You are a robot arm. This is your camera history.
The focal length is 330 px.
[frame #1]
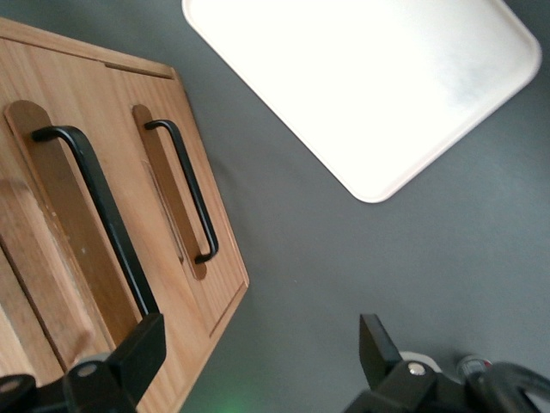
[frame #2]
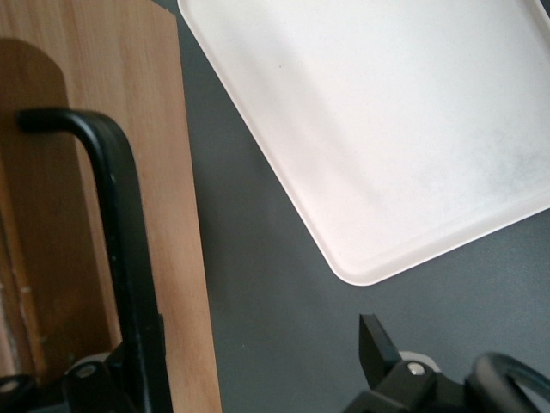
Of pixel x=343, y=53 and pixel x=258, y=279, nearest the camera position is pixel x=343, y=53.
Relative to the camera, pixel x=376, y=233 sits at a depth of 35.0 centimetres.
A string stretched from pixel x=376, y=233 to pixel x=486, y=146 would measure 13.1 centimetres.
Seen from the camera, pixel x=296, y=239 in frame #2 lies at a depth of 37.8 centimetres.
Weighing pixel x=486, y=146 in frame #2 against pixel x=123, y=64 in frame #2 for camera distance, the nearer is pixel x=123, y=64 in frame #2.
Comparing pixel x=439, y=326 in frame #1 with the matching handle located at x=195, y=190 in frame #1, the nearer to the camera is the matching handle located at x=195, y=190 in frame #1.
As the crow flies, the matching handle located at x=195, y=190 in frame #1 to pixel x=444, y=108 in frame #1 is 32.2 centimetres.
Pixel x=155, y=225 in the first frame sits 32.9 centimetres from the camera.
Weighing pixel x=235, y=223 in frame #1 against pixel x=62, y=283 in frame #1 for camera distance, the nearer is pixel x=62, y=283 in frame #1.
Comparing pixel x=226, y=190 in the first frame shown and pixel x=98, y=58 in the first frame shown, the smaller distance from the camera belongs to pixel x=98, y=58 in the first frame shown.
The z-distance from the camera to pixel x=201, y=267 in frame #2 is 19.8 centimetres.
